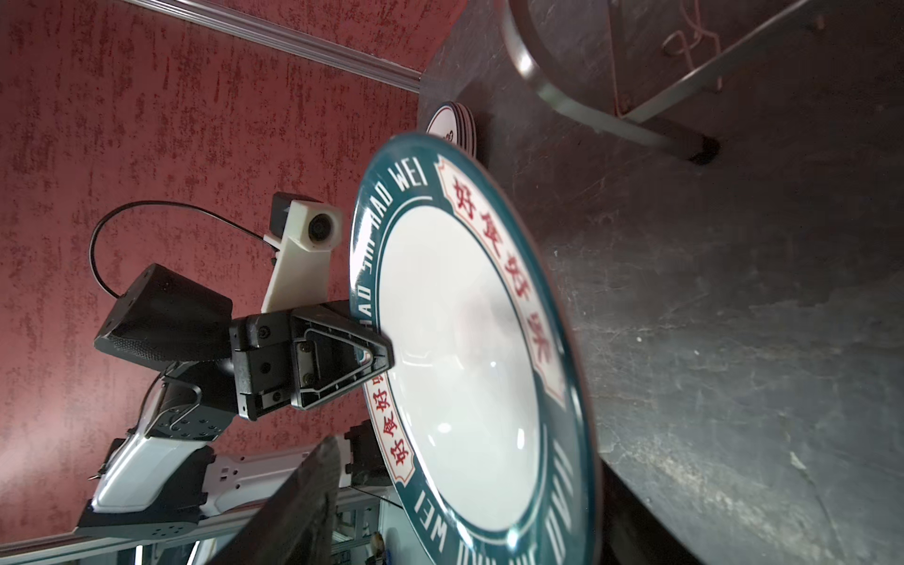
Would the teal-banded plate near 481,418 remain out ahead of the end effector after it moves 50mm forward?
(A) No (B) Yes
A
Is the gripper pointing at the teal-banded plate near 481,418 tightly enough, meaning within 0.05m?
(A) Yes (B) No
A
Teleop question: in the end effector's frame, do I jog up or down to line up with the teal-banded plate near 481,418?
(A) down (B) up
A
